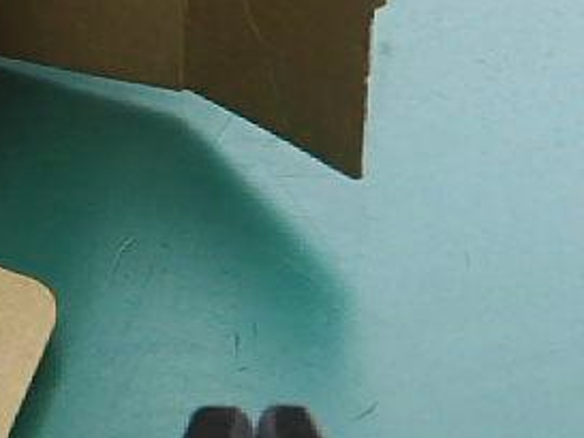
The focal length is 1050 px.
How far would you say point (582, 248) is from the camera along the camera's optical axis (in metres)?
0.365

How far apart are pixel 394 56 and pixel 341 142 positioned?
10.2cm

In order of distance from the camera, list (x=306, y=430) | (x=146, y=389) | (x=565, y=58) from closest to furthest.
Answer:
(x=306, y=430), (x=146, y=389), (x=565, y=58)

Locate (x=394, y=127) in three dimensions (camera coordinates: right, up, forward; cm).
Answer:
(3.9, 3.6, 40.9)

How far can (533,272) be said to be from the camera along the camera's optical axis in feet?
1.171

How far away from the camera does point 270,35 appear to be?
0.354 m

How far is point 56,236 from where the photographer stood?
36.1 cm

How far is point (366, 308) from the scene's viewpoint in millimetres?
342

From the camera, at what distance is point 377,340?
1.092 feet

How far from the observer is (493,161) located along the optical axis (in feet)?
1.297

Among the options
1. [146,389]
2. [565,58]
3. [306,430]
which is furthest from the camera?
[565,58]

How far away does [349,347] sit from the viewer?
33.1cm

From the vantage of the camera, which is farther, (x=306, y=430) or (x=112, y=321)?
(x=112, y=321)

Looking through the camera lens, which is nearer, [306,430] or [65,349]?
[306,430]

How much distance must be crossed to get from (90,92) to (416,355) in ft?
0.574

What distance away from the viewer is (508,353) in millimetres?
331

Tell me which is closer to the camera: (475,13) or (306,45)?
(306,45)

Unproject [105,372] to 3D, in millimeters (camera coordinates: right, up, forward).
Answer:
(-57, -47, 320)

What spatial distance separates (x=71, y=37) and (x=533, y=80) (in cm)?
18.5

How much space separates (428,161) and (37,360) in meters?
0.163

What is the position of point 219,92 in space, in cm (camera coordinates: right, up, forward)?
(-2.7, 4.8, 39.6)

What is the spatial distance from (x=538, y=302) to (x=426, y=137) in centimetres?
8.6

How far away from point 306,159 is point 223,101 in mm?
39
